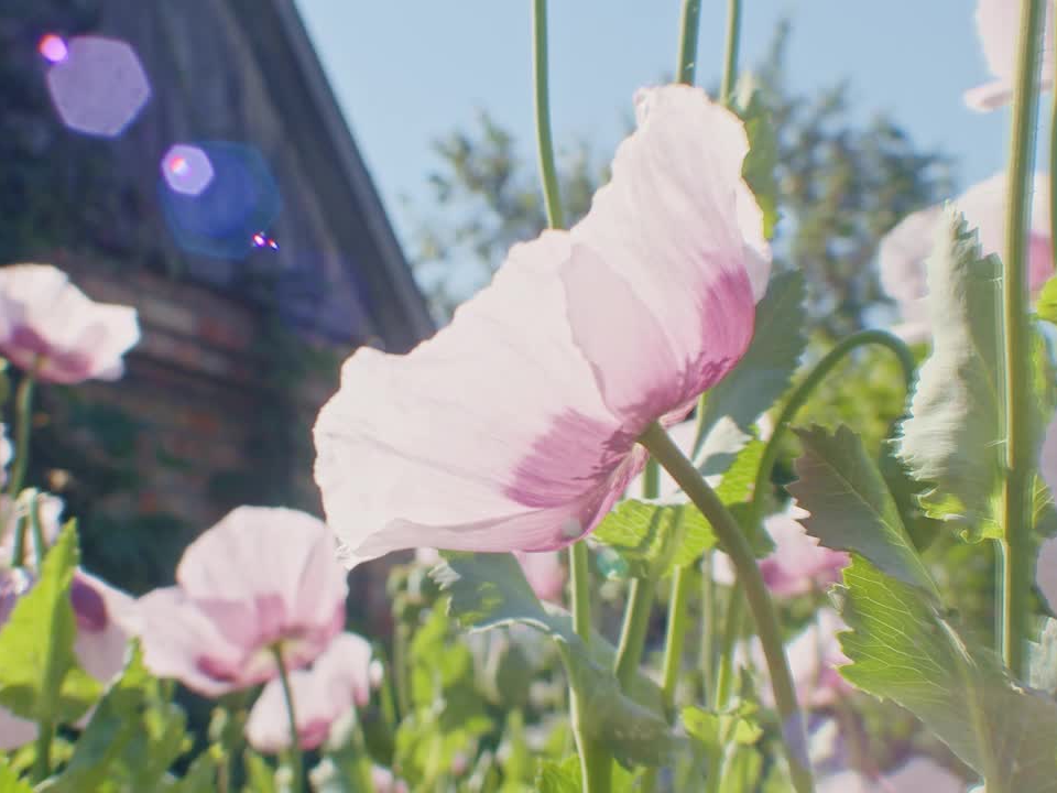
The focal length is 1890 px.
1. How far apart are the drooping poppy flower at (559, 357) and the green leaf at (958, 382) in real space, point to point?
8.1 centimeters.
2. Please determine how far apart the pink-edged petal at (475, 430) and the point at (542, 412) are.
1.4 centimeters.
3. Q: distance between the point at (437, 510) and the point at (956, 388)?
10.8 centimeters.
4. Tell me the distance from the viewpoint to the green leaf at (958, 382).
38.2 centimeters.
